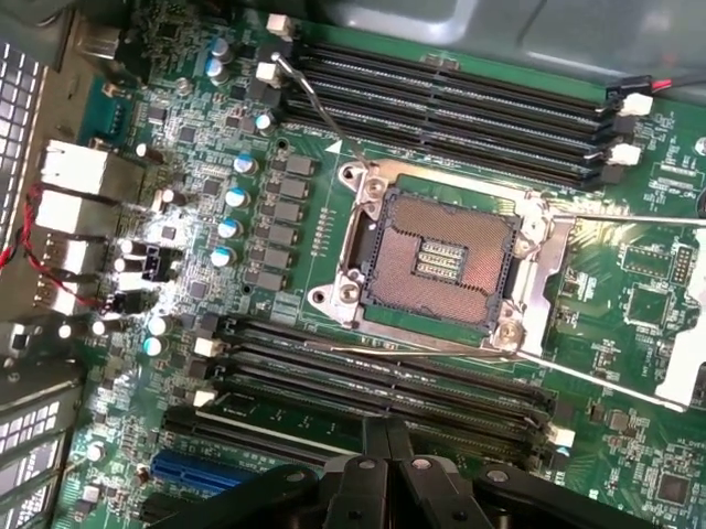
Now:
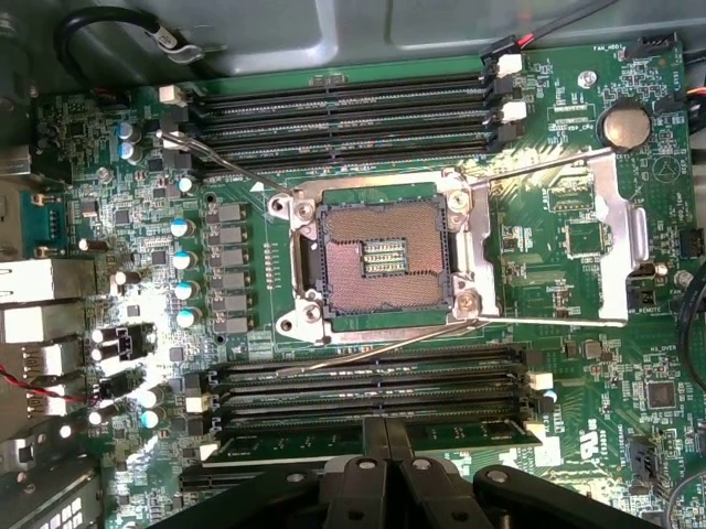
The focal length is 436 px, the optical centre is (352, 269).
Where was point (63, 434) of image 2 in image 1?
[61, 334]
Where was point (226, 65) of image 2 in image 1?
[341, 14]
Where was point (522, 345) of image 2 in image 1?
[550, 393]
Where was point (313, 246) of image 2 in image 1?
[372, 226]
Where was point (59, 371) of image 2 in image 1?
[77, 269]
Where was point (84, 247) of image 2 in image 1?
[141, 152]
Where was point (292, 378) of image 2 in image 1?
[307, 352]
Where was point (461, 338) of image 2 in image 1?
[490, 367]
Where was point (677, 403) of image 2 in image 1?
[687, 503]
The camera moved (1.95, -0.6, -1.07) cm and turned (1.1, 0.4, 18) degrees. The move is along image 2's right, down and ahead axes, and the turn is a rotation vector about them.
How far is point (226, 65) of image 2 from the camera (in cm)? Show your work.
Match in image 1: (341, 14)
Lens distortion: small
With the camera's turn undone = (341, 14) rotated by (-1.1, -0.4, -18) degrees = (262, 41)
Shift in x = 262 - 226 = 36 px
Pixels from centre = 262 - 352 = -90 px
Depth = (focal length * move right - pixels from centre * move ahead) / shift = (436 * 1.95 - (-90) * (-1.07)) / 36 = (850.2 - 96.3) / 36 = 753.9 / 36 = 20.9 cm
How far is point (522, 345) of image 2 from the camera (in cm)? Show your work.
Match in image 1: (550, 393)
Lens distortion: small
With the camera's turn undone = (550, 393) rotated by (-1.1, -0.4, -18) degrees = (577, 334)
Shift in x = 577 - 522 = 55 px
Pixels from centre = 577 - 352 = 225 px
Depth = (focal length * move right - pixels from centre * move ahead) / shift = (436 * 1.95 - 225 * (-1.07)) / 55 = (850.2 - (-240.75)) / 55 = 1090.95 / 55 = 19.8 cm
